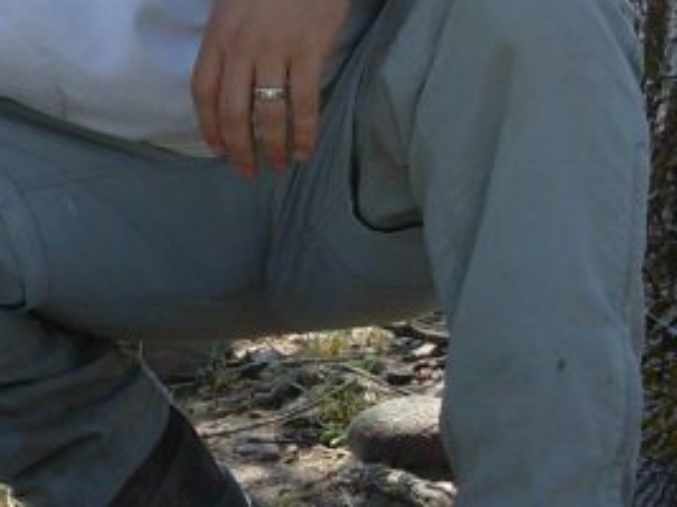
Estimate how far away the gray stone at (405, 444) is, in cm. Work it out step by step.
Opposite edges: (346, 438), (443, 438)
Actual size ≈ 17.3 cm
Size in pixels = 443 - 346 = 97 px
Focal length ≈ 2380 px
Distance from the camera = focal length × actual size / size in pixels = 2380 × 17.3 / 97 = 424.5 cm
